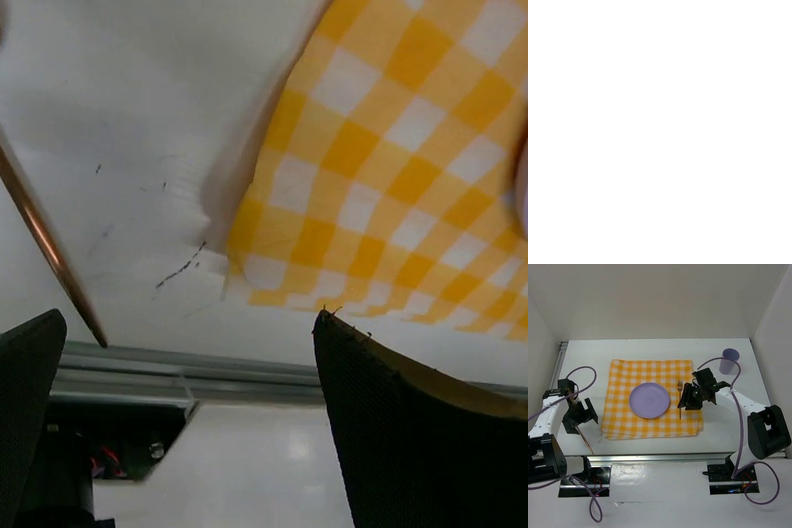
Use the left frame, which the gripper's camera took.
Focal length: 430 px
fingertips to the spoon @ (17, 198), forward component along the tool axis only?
62 millimeters.
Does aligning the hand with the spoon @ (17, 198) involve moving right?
No.
